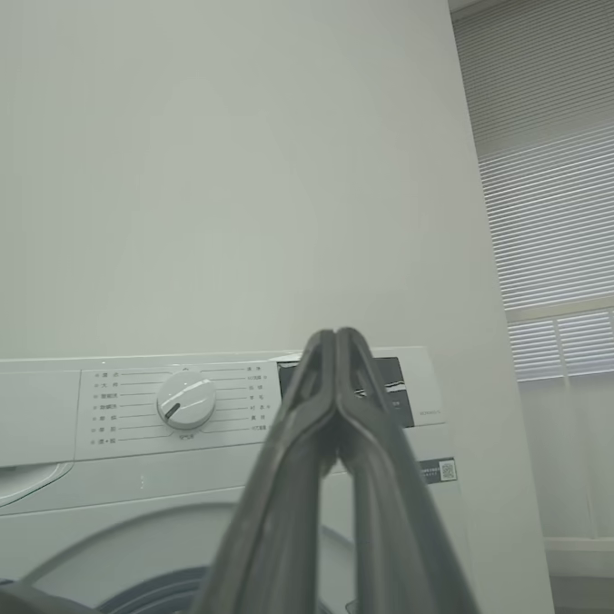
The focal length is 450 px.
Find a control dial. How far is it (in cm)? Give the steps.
Pixel: (187, 393)
Edges: (156, 400), (215, 400)
Span in the image = 215 - 156 = 59 px
Real span ≈ 5.7 cm
Distance from the camera = focal length · real span / span in the image = 450 · 5.7 / 59 = 43.5 cm
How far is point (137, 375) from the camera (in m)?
0.453
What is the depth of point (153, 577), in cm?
41.3
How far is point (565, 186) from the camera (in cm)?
160.7
